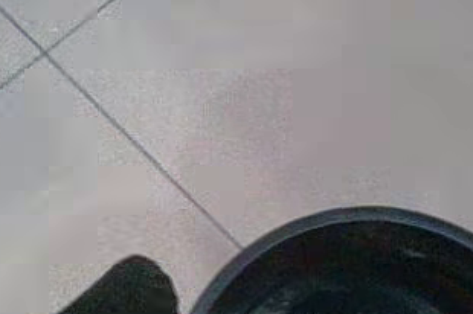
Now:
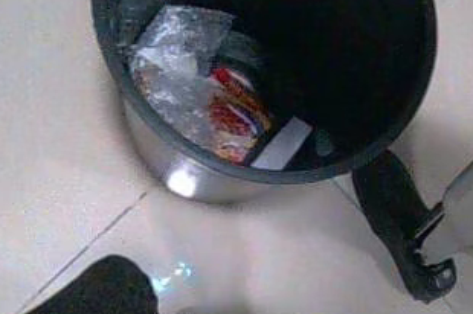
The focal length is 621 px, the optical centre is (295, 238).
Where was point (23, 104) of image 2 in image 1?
out of view
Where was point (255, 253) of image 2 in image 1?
out of view
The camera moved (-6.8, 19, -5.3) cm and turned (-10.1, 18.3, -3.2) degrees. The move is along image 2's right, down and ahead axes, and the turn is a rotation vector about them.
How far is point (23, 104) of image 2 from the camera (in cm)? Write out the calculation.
Match in image 1: out of view, so can't triangulate
Depth ≈ 58.9 cm
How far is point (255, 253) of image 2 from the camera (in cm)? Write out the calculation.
Match in image 1: out of view, so can't triangulate
Depth ≈ 62.7 cm
